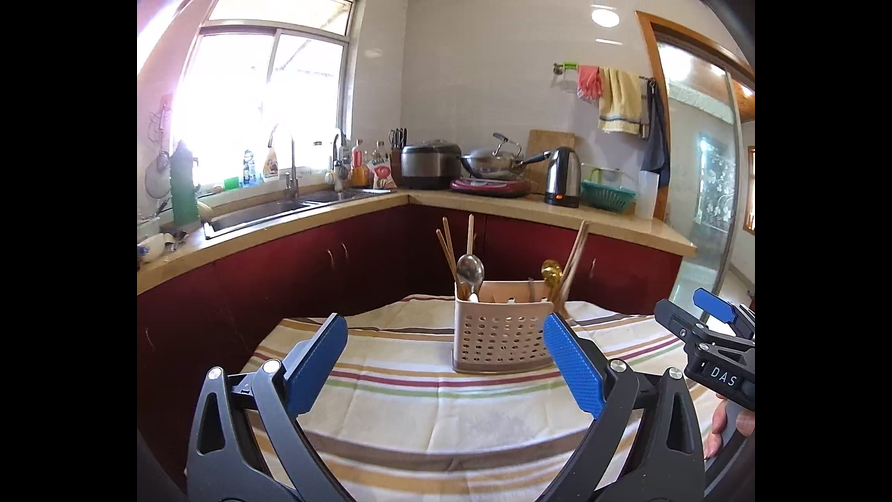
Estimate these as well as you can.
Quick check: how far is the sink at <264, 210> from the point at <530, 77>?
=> 155.3 centimetres
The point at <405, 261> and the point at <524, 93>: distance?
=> 114.2 centimetres
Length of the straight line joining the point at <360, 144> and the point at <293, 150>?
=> 39.7 centimetres
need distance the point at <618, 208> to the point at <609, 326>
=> 62.7 centimetres
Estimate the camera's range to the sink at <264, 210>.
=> 83.9 centimetres
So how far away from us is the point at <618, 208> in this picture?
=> 82.8 centimetres
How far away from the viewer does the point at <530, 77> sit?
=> 104.5 centimetres
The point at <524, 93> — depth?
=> 109.8 centimetres
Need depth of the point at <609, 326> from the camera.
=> 45.6 centimetres
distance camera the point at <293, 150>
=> 88.1 centimetres
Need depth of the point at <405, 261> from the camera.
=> 107.2 centimetres
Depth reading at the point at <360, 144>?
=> 117.2 centimetres
